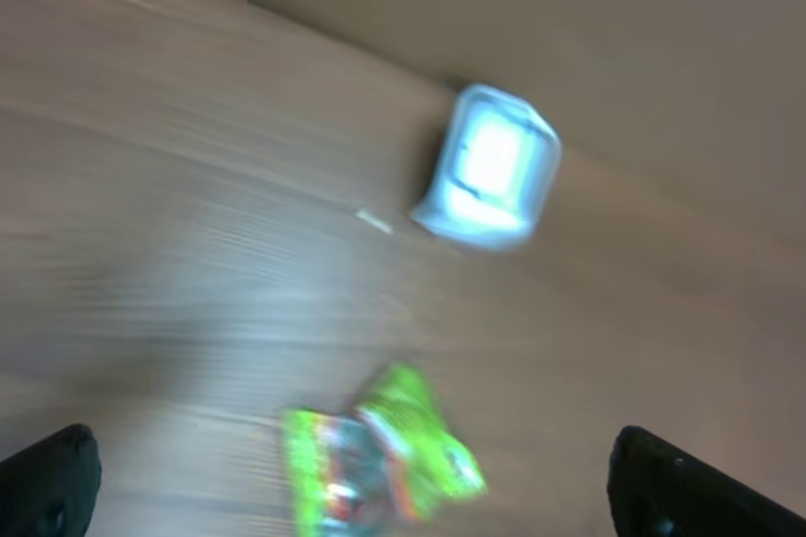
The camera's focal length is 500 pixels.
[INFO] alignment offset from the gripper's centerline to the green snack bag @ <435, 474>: 8.3 cm right, 30.4 cm down.
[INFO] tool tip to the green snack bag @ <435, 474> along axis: 27.1 cm.
